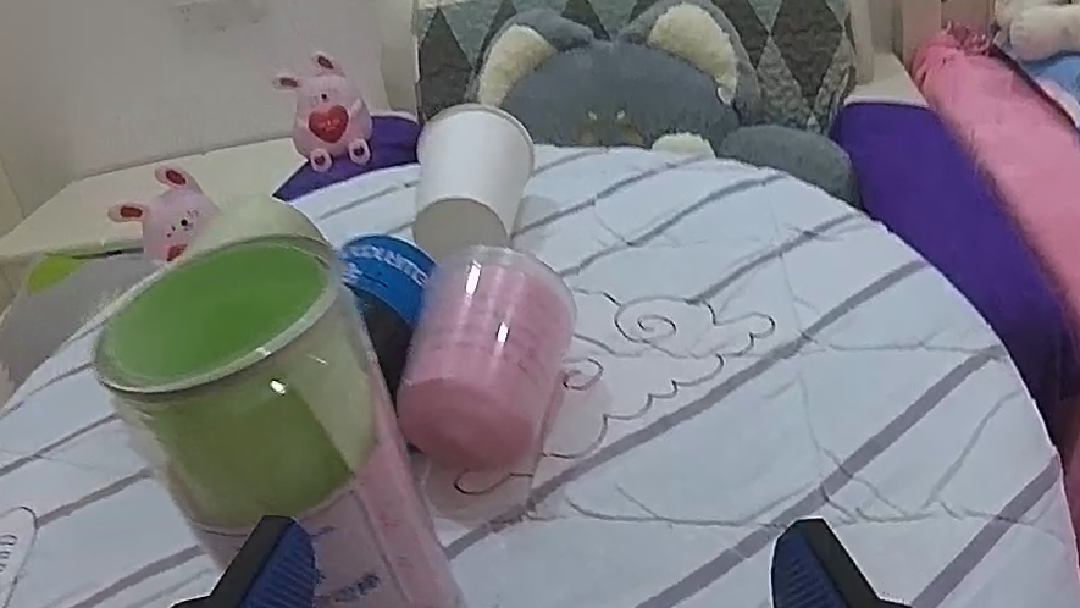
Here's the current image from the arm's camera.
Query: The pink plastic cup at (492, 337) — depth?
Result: About 27.5 centimeters.
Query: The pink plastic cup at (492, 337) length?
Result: About 8.8 centimeters.
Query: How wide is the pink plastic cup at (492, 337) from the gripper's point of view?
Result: About 5.8 centimeters.
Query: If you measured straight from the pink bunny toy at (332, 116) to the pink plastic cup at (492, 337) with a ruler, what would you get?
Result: About 80.6 centimeters.
